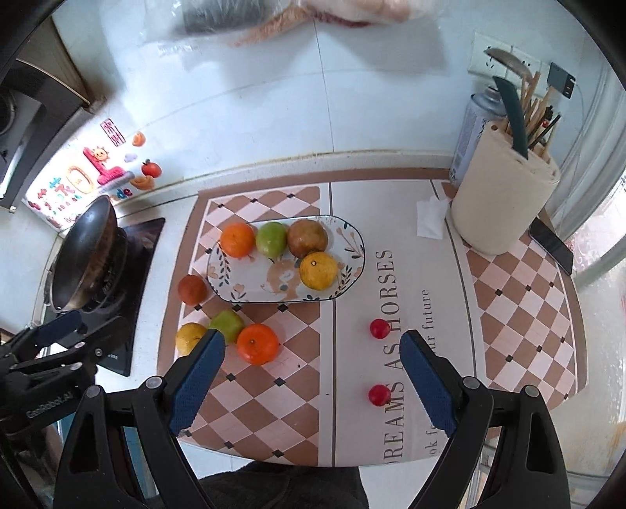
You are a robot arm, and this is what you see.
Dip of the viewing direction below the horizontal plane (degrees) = 60
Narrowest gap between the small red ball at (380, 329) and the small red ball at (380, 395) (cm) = 7
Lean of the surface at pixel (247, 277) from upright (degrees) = 89
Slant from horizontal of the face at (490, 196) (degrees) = 88
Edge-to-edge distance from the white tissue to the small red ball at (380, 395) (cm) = 26
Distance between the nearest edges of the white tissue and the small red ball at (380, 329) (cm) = 18
